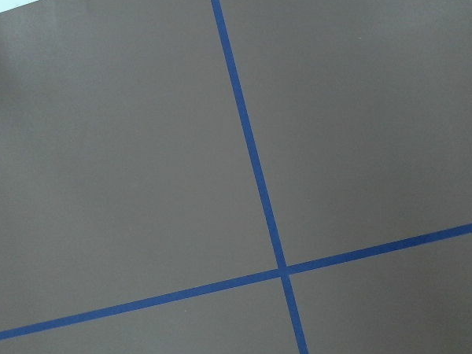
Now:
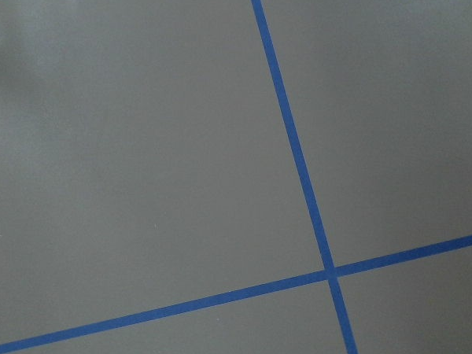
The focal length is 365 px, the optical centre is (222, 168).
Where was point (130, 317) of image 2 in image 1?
[109, 309]
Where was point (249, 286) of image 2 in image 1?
[213, 282]
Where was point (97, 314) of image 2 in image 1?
[79, 306]
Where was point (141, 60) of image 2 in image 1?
[117, 79]
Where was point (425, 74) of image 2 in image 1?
[371, 96]
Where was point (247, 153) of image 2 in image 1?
[212, 165]
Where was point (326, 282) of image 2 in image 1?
[279, 278]
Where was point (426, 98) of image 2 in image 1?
[371, 118]
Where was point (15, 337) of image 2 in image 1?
[7, 327]
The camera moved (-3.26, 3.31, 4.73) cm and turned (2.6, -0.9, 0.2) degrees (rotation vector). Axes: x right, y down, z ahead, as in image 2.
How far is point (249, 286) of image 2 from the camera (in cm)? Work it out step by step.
In image 1: (213, 282)
Lens distortion: small
Corrected for the turn = (213, 282) rotated by (-2.6, 0.9, -0.2) degrees = (219, 300)
Parallax in x = 219 - 249 = -30 px
Pixels from centre = 219 - 222 = -3 px
Depth = (focal length · move right - pixels from centre · move ahead) / parallax = (365 · (-3.26) - (-3) · 4.73) / (-30) = (-1189.9 - (-14.19)) / (-30) = -1175.71 / (-30) = 39.2 cm
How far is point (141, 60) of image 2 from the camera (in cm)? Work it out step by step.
In image 1: (117, 79)
Lens distortion: small
Corrected for the turn = (117, 79) rotated by (-2.6, 0.9, -0.2) degrees = (124, 97)
Parallax in y = 97 - 60 = 37 px
Pixels from centre = 97 - 168 = -71 px
Depth = (focal length · move down - pixels from centre · move ahead) / parallax = (365 · 3.31 - (-71) · 4.73) / 37 = (1208.15 - (-335.83)) / 37 = 1543.98 / 37 = 41.7 cm
